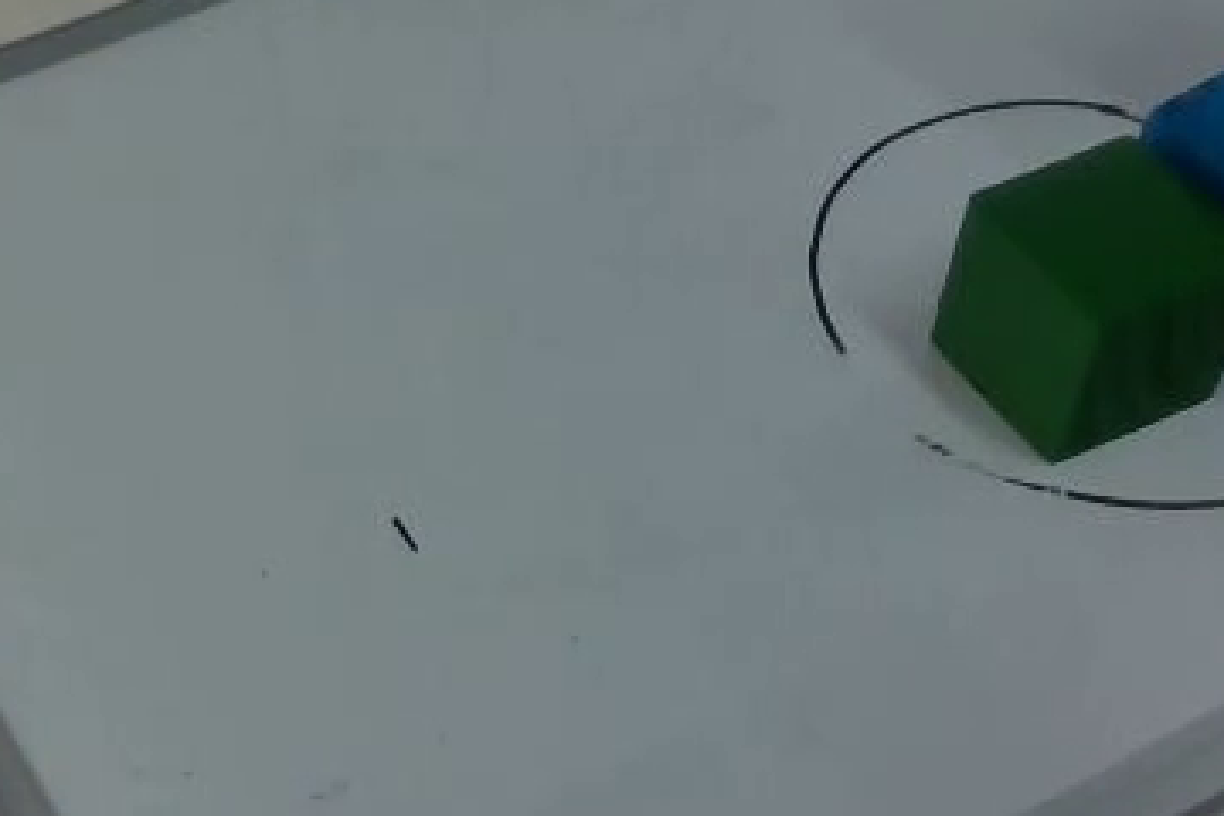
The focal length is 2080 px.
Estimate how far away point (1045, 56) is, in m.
0.615
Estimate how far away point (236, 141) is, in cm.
60.9
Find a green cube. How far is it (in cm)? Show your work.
Location: (1103, 280)
Opposite edges: (990, 187), (1201, 399)
Span in pixels = sqrt((1201 - 990)**2 + (399 - 187)**2) = 299 px
True span ~ 7.5 cm
Distance = focal length * true span / span in pixels = 2080 * 7.5 / 299 = 52.2 cm
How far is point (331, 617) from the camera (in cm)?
49.2
